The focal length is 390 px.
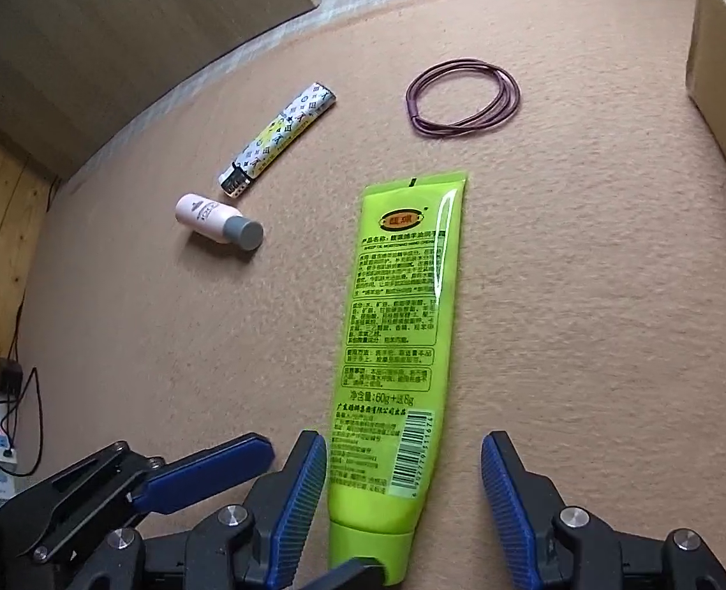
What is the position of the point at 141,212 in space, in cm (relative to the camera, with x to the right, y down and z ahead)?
(-18.7, -7.3, 29.0)

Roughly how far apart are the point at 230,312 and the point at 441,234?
0.376 feet

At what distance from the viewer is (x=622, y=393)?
10.2cm

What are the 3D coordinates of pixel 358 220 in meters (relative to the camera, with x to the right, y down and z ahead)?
(-0.002, -0.033, 0.171)

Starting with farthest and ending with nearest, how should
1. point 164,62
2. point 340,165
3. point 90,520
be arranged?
point 164,62 > point 340,165 > point 90,520

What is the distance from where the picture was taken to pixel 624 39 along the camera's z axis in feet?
0.438

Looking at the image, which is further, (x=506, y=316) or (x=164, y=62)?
(x=164, y=62)

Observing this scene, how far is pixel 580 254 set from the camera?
0.121 metres

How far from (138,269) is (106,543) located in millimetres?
244

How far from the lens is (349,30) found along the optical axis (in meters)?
0.229

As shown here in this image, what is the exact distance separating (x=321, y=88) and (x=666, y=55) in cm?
18.4

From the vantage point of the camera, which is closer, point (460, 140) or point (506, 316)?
point (506, 316)

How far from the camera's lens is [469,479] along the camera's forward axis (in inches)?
4.63

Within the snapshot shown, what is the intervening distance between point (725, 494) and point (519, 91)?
179 mm

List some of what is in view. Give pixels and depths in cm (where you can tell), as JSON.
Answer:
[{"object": "lighter", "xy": [277, 141], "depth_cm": 20.6}, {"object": "rubber bands", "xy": [462, 98]}, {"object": "green tube", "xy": [400, 344], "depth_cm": 13.2}, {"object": "pink bottle", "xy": [219, 221], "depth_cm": 19.5}]

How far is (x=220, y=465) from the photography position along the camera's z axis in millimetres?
131

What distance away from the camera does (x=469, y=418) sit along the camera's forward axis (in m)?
0.124

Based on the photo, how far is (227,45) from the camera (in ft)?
1.035
